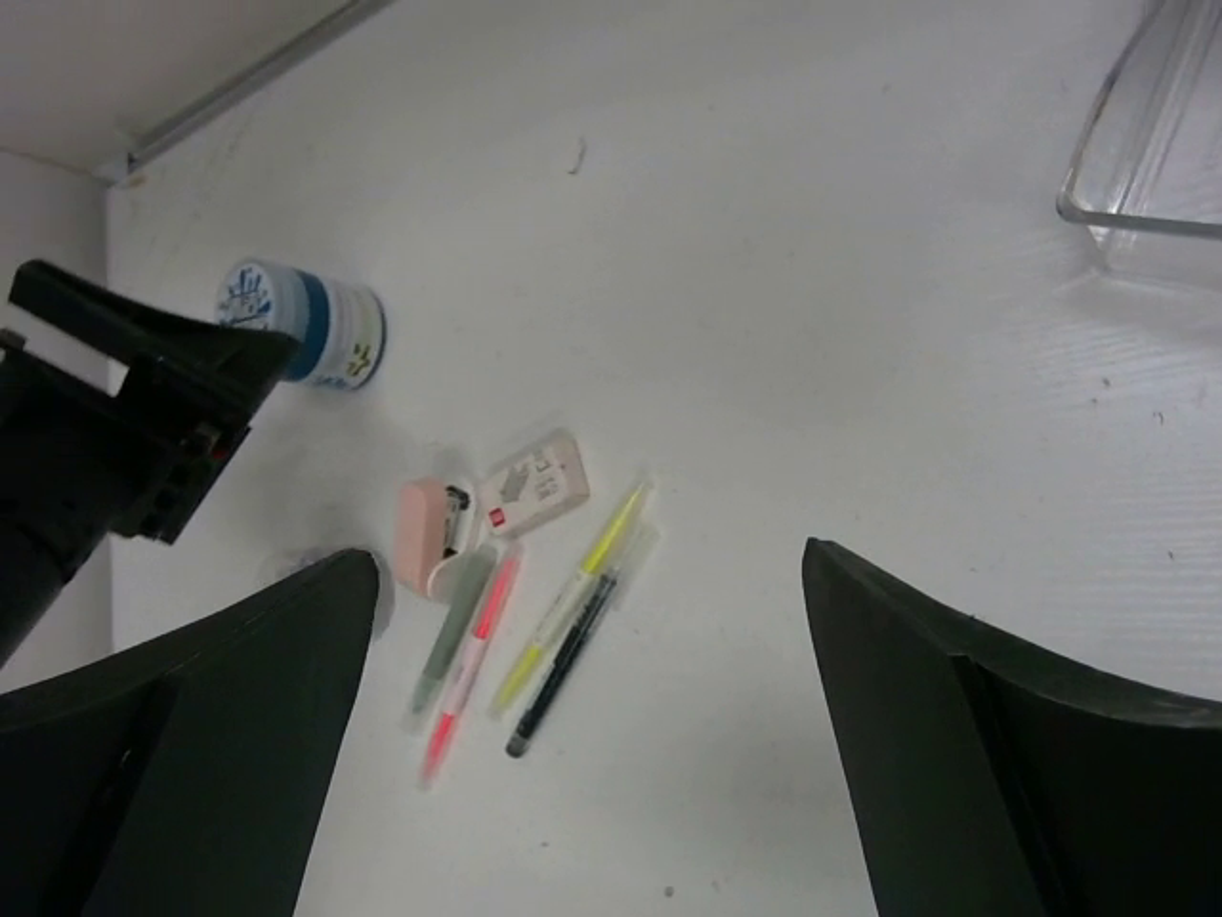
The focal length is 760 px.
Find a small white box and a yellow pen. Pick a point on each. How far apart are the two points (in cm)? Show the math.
Small white box: at (531, 488), depth ≈ 36.2 cm
Yellow pen: at (621, 524), depth ≈ 34.8 cm
Offset in the image plane ≈ 4.6 cm
Depth offset = 36.2 - 34.8 = 1.4 cm
Total distance = √(offset in the image plane² + depth offset²) = √(4.6² + 1.4²) = 4.8 cm
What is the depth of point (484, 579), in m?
0.39
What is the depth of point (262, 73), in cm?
53.2
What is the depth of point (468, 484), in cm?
40.3
